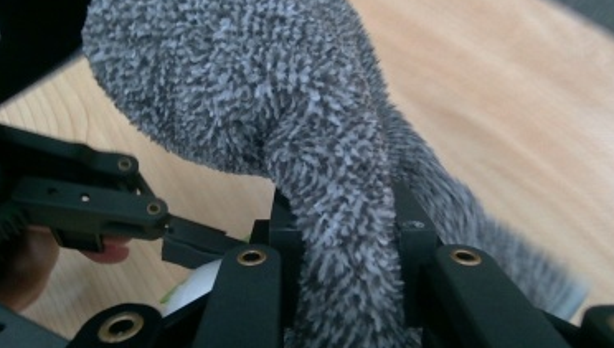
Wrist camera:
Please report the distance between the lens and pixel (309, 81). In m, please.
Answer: 0.08 m.
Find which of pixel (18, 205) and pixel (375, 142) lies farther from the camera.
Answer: Pixel (18, 205).
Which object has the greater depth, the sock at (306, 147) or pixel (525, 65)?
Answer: Pixel (525, 65).
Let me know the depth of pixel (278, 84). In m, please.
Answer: 0.08 m.
